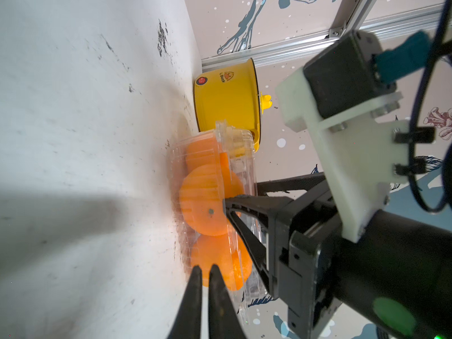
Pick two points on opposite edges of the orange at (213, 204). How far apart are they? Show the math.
Real size ≈ 6.6 cm
Edge pixels: (204, 165), (221, 234)
Size in the image = √((221 - 204)² + (234 - 165)²) = 71 px
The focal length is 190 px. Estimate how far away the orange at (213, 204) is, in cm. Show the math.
Distance = focal length · real size / size in the image = 190 · 6.6 / 71 = 17.7 cm
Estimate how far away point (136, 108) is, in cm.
15.0
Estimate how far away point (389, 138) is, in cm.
11.0
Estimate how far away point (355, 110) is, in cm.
9.2
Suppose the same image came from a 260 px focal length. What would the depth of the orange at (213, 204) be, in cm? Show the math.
Distance = focal length · real size / size in the image = 260 · 6.6 / 71 = 24.2 cm
